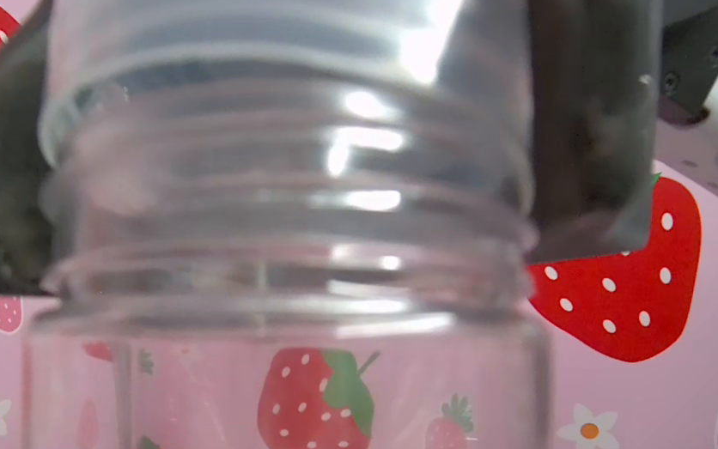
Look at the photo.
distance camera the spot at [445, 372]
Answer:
65 mm
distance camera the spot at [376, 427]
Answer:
58 mm
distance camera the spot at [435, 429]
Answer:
60 mm
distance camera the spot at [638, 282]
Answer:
624 mm
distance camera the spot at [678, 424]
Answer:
626 mm
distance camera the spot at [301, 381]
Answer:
60 mm
